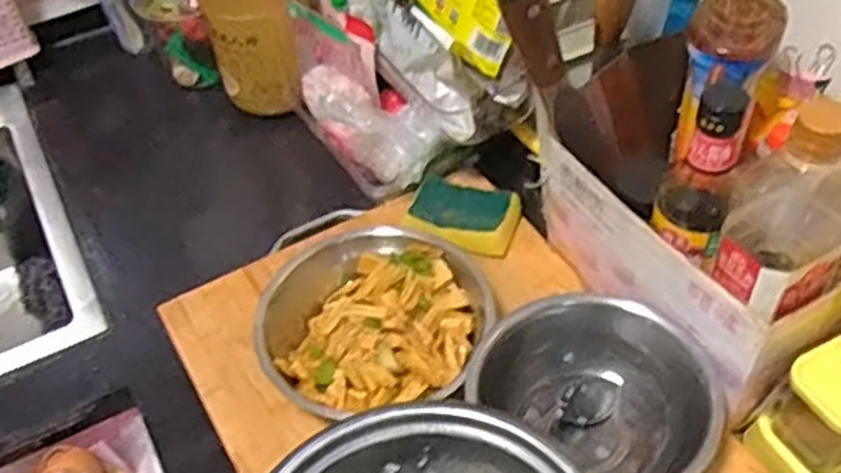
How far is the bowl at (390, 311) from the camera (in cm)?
69.5
